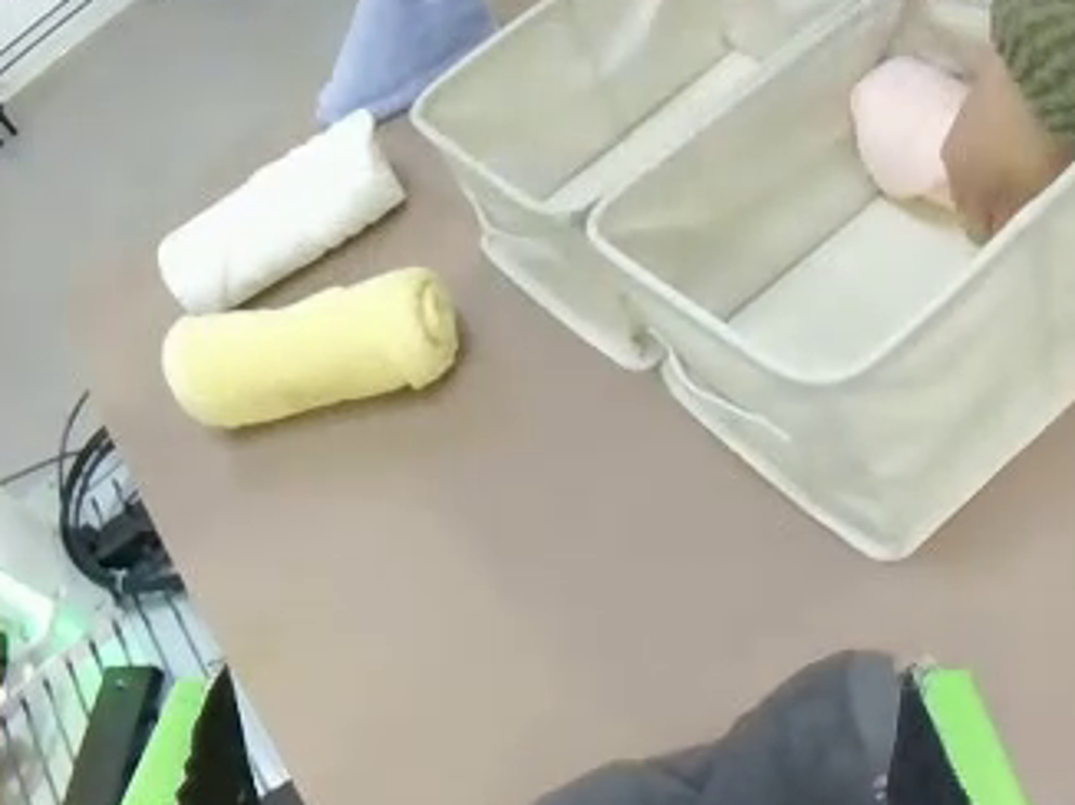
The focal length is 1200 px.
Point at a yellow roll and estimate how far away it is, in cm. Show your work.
Position in the image: (255, 364)
Edge pixels: (300, 302), (323, 405)
Size in pixels = sqrt((323 - 300)^2 + (405 - 302)^2) = 106 px
Real size: about 7.5 cm
Distance = focal length * real size / size in pixels = 1200 * 7.5 / 106 = 84.9 cm
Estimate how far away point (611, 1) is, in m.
0.869
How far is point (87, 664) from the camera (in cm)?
100.9
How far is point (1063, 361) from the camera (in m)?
0.604
